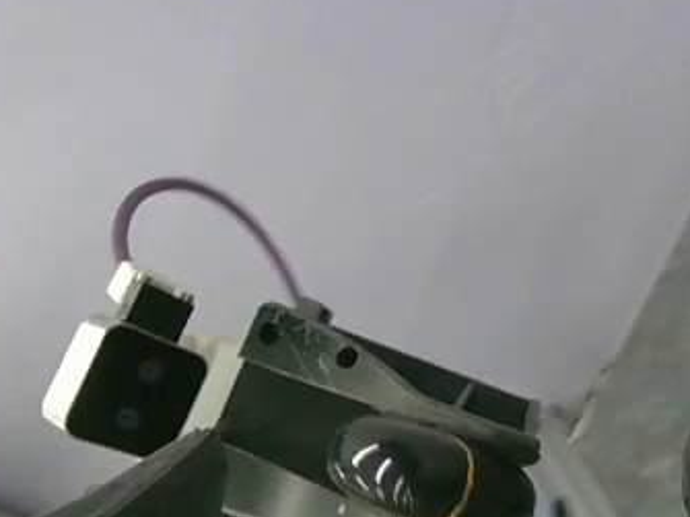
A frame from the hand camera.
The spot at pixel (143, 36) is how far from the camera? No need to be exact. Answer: 700 mm
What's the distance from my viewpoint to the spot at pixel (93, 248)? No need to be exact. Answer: 746 mm
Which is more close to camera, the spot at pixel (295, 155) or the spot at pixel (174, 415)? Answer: the spot at pixel (174, 415)
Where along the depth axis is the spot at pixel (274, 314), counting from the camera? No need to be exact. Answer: 277 mm
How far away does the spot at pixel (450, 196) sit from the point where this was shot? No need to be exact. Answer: 751 mm
